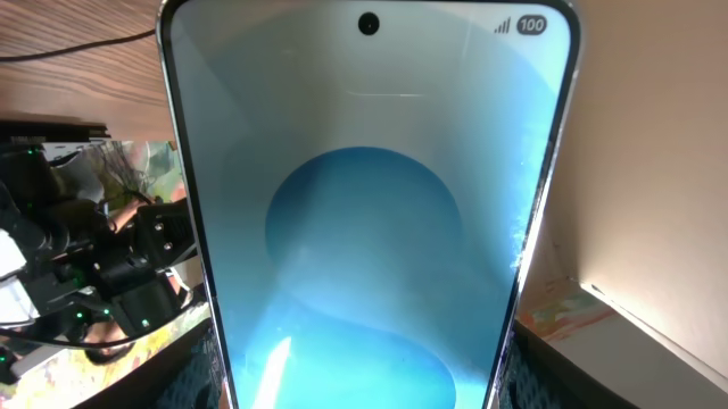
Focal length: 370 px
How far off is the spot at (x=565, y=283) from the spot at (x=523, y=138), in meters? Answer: Approximately 1.151 m
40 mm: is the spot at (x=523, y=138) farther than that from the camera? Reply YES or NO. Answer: YES
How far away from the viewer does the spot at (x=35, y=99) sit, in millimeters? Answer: Approximately 388 mm
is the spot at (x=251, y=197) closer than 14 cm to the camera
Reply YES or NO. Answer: YES
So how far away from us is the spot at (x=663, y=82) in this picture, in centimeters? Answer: Approximately 47.9 cm
